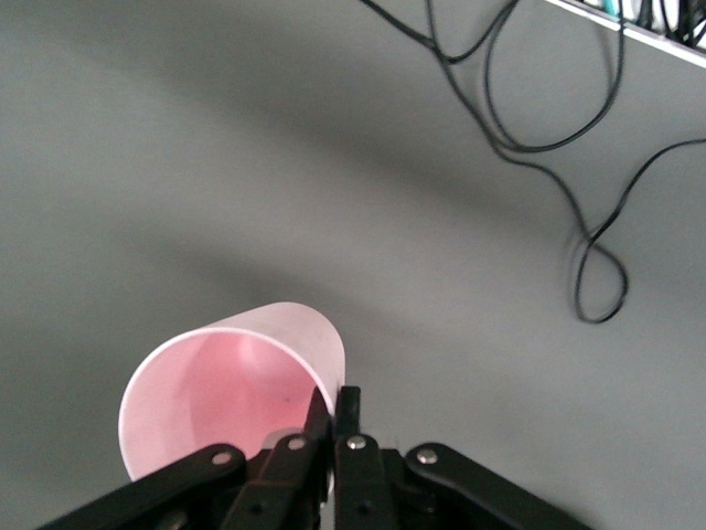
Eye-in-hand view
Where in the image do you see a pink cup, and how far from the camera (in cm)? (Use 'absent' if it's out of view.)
(227, 387), 20.3 cm
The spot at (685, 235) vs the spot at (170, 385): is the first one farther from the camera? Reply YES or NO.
YES
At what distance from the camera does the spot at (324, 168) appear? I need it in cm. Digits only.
39.6
